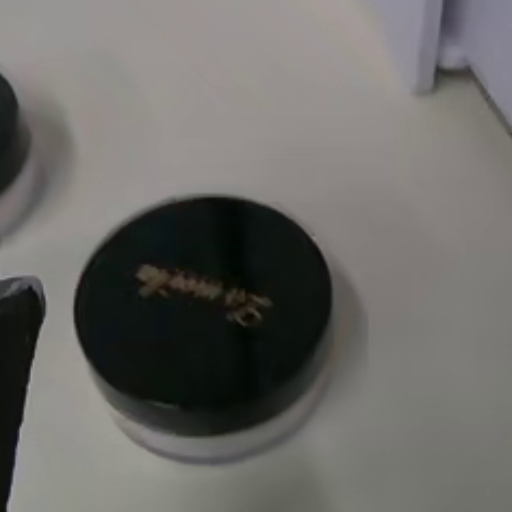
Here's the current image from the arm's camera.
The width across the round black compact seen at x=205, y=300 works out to 5.1 centimeters.
